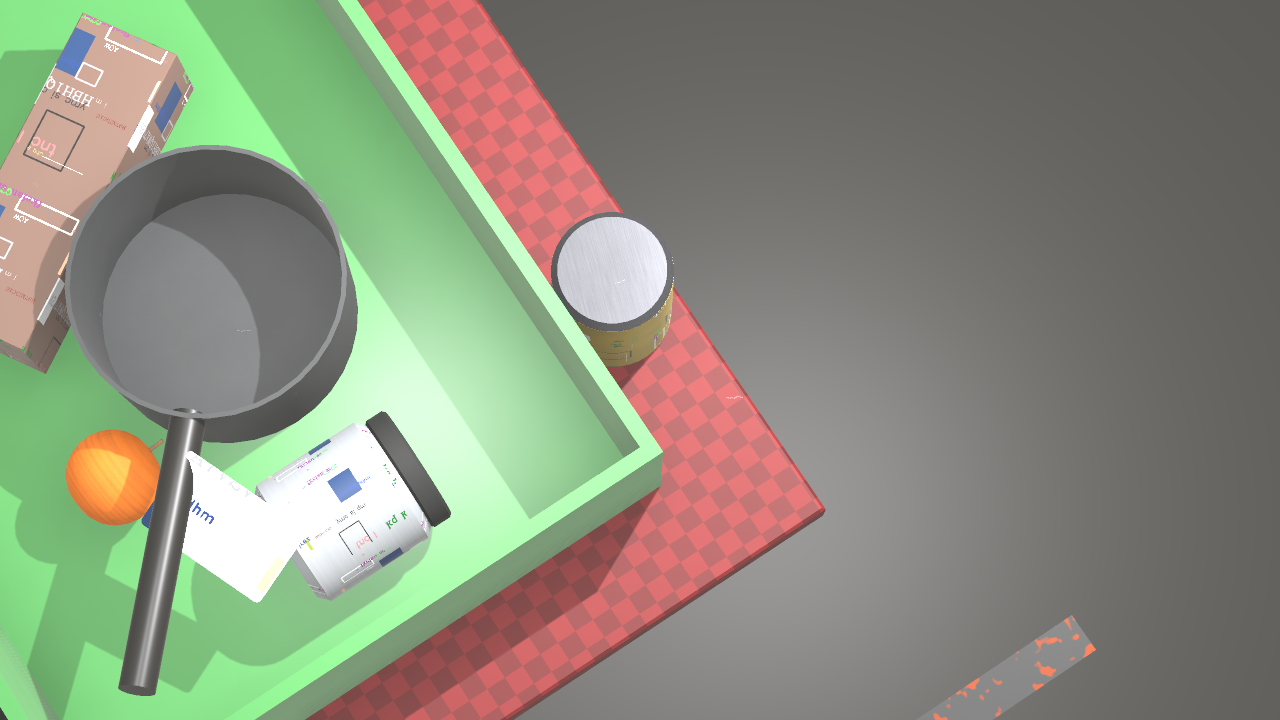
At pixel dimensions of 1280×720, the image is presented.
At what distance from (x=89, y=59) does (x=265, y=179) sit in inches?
5.20

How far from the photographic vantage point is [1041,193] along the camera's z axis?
2.47 m

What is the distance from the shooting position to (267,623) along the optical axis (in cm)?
170.1

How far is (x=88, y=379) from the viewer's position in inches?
68.22

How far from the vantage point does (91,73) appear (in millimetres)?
1702

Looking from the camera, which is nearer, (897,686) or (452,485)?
(452,485)

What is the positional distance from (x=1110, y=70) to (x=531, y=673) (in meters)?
1.05

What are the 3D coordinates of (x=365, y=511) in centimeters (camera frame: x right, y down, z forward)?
(-16.4, 9.0, 163.3)

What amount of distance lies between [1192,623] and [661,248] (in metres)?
0.93

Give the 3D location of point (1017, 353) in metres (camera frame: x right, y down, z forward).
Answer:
(0.337, -0.006, 2.441)

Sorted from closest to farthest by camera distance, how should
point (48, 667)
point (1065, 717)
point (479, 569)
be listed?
point (479, 569), point (48, 667), point (1065, 717)

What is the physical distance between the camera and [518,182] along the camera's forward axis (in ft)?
5.79

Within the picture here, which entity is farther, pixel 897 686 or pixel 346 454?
pixel 897 686

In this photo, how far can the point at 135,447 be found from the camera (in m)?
1.68

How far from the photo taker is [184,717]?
1688 millimetres

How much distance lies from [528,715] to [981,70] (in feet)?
2.34

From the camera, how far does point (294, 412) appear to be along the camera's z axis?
66.90 inches

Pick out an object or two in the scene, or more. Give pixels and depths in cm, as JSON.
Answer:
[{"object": "box", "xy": [70, 164], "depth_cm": 169.0}, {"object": "can", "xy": [616, 285], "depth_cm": 163.7}]
